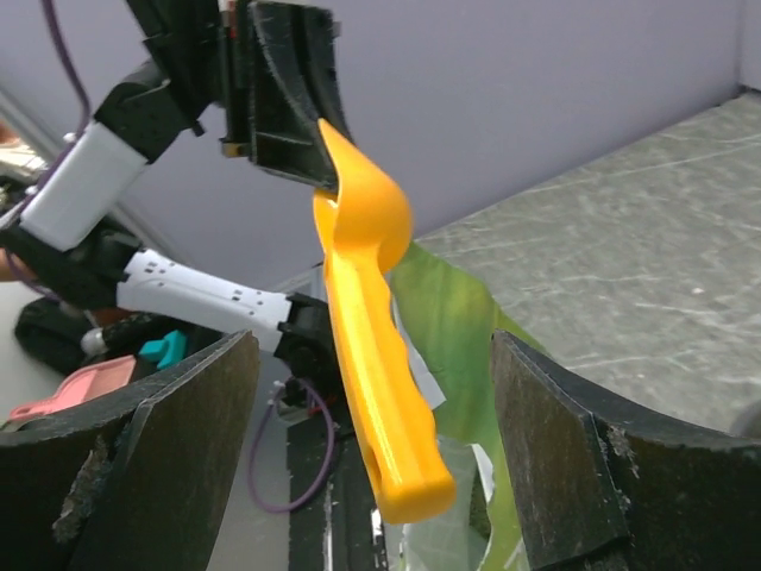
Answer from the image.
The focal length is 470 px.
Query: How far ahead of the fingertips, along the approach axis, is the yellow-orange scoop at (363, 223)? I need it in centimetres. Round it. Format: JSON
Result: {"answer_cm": 7}
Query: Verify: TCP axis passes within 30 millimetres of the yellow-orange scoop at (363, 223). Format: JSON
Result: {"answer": true}
